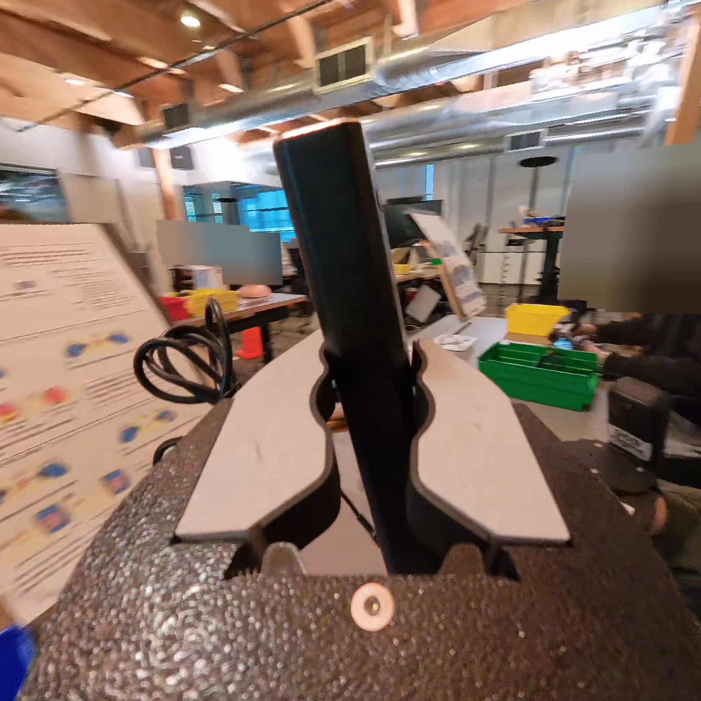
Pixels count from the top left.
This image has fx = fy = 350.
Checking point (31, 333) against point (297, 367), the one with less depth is point (297, 367).
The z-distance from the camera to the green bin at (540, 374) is 87.1 cm.
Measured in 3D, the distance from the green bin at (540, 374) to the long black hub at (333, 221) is 93.0 cm.
